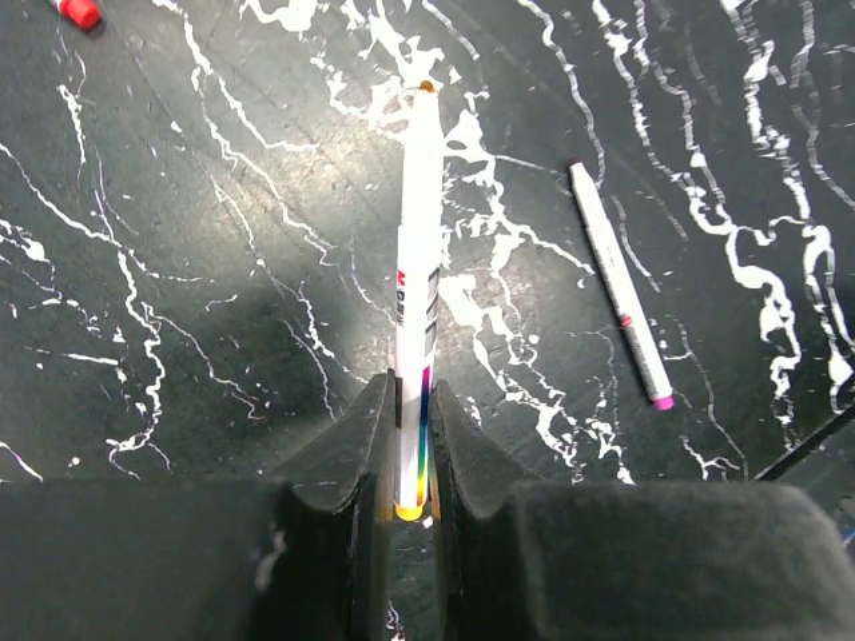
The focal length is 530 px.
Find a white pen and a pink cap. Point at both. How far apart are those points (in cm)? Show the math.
White pen: pixel (604, 241), depth ~ 24.1 cm
Pink cap: pixel (663, 403), depth ~ 25.9 cm
Difference in the image plane ~ 8.6 cm
Depth difference = 25.9 - 24.1 = 1.8 cm
Straight-line distance = sqrt(difference in the image plane**2 + depth difference**2) = sqrt(8.6**2 + 1.8**2) = 8.8 cm
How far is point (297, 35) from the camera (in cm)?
20.5
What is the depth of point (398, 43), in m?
0.215
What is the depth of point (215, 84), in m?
0.200
